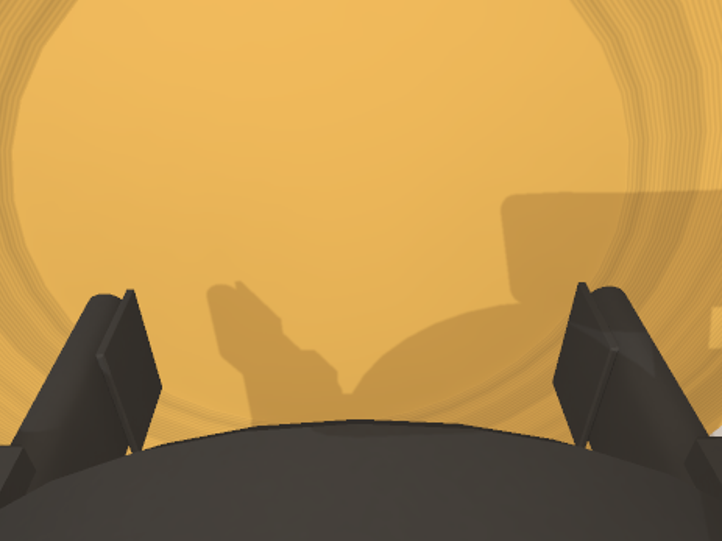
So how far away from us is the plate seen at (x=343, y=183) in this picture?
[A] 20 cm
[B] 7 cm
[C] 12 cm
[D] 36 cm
C
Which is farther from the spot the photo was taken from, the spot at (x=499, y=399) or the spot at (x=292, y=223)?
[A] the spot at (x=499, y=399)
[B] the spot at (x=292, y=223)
A
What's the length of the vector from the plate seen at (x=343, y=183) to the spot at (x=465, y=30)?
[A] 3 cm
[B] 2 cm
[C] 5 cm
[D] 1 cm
A
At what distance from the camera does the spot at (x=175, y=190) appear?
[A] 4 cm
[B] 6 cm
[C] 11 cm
C
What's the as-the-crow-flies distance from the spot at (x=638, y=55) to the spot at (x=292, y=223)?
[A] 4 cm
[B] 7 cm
B
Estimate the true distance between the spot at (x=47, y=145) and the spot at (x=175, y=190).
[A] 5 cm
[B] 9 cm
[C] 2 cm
C
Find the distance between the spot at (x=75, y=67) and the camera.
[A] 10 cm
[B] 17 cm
A
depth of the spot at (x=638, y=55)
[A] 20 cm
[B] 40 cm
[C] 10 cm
C
